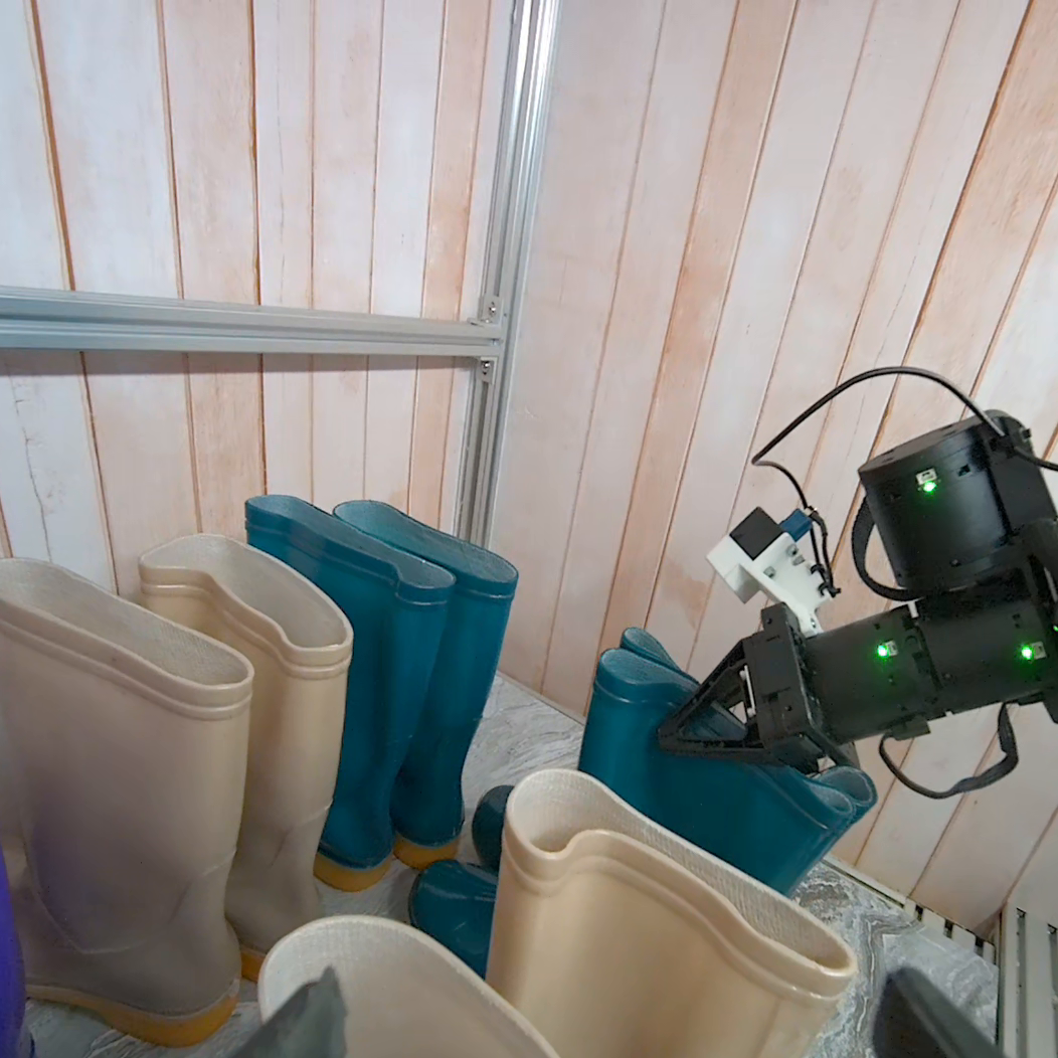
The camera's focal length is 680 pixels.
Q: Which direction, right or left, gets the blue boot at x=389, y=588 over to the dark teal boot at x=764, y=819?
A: right
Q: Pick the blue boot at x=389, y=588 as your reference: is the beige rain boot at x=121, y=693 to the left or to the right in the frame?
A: left
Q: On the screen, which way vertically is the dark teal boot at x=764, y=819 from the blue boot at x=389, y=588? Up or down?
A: down
